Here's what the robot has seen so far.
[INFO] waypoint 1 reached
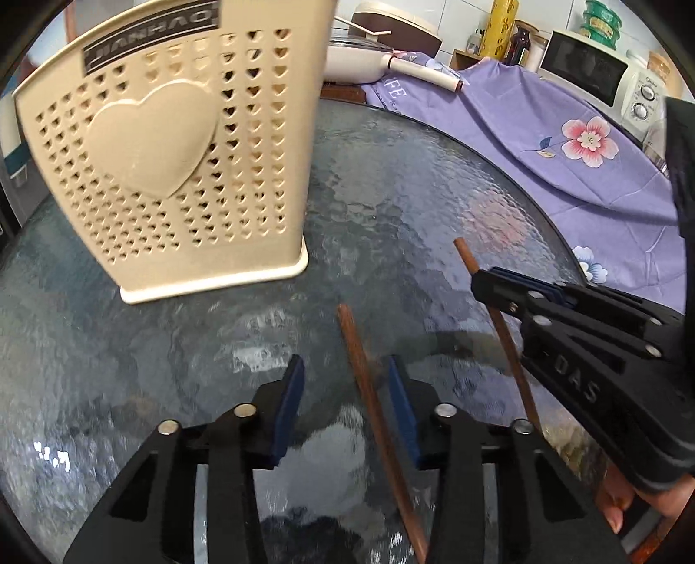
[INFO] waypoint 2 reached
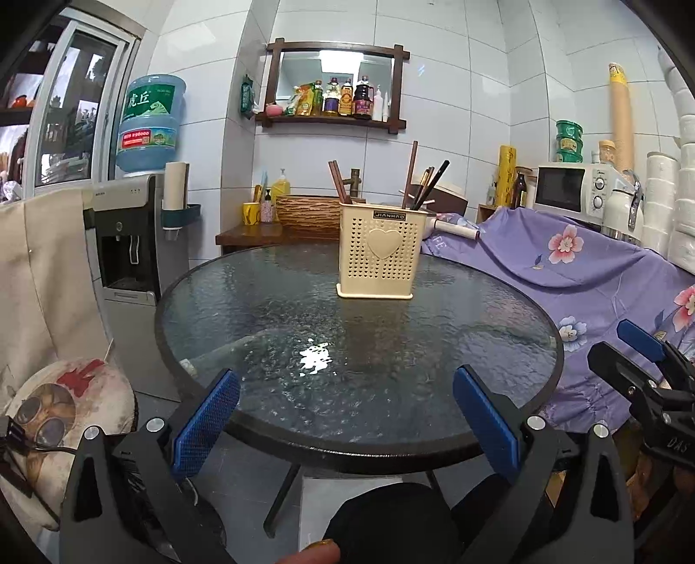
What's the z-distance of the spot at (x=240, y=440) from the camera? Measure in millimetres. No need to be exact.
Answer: I'd estimate 189 mm.
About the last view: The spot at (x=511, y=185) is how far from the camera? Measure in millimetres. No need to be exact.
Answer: About 1157 mm from the camera.
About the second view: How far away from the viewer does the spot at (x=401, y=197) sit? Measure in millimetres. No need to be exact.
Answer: I'd say 1363 mm.
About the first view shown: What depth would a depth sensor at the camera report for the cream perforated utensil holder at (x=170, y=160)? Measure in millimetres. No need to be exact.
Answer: Its depth is about 76 mm.
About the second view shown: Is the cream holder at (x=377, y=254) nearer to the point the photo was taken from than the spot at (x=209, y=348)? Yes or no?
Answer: no
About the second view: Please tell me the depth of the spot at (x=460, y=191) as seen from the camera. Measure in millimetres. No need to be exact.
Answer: The camera is 1180 mm from the spot at (x=460, y=191).
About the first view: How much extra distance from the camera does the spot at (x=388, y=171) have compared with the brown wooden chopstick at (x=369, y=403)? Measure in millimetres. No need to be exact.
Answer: 133 mm behind.
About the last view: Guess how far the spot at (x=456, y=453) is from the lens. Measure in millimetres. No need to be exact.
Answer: Estimated at 177 mm.
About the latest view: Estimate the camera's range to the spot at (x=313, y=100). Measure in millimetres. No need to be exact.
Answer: Depth: 1075 mm.
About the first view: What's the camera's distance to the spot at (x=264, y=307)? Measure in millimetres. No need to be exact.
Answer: Somewhere near 146 mm.
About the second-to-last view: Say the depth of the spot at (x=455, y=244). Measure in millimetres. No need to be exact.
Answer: It's 195 mm away.
